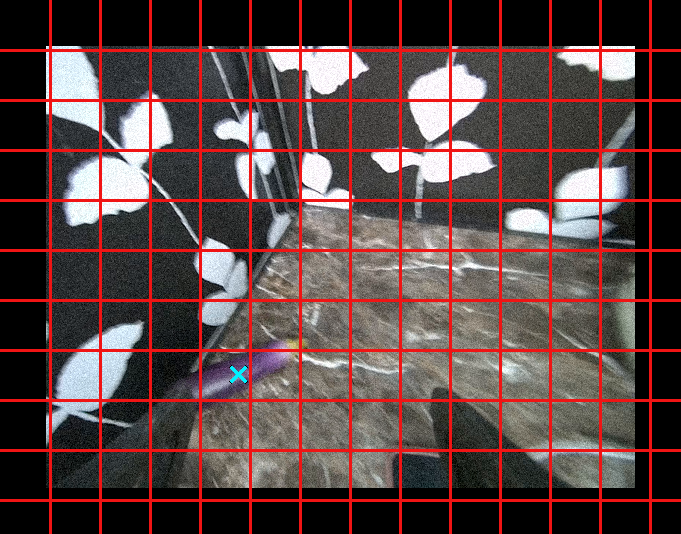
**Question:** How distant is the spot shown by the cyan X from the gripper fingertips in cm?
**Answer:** 27.5 centimetres

